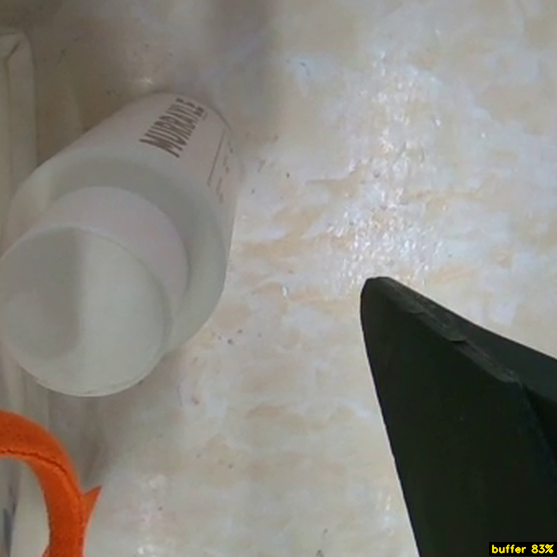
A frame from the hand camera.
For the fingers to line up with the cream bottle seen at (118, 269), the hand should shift 1.3 centimeters left.
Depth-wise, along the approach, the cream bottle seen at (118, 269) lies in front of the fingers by 0.5 centimeters.
